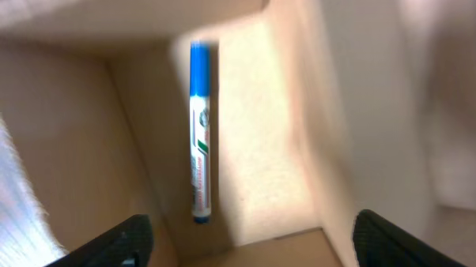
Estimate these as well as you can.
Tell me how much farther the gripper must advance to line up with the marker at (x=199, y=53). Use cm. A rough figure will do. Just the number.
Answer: 13
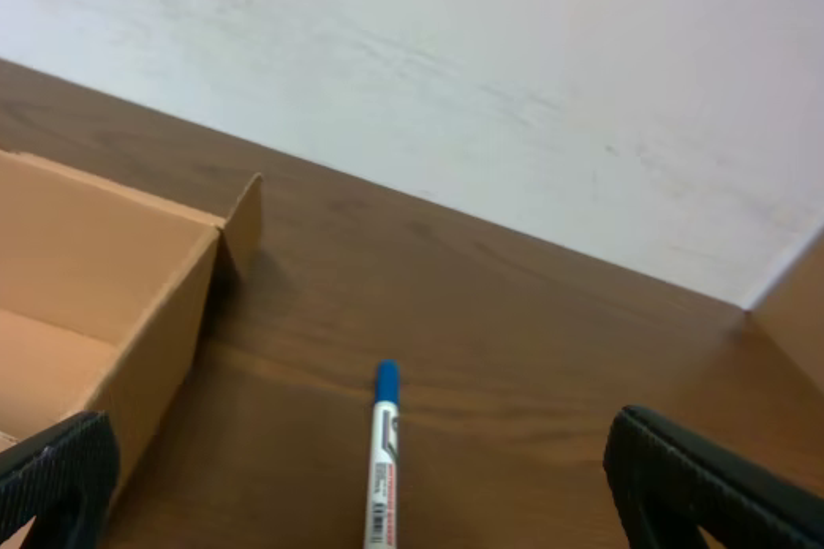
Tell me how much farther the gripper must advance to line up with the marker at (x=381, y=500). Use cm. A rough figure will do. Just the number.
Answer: 11
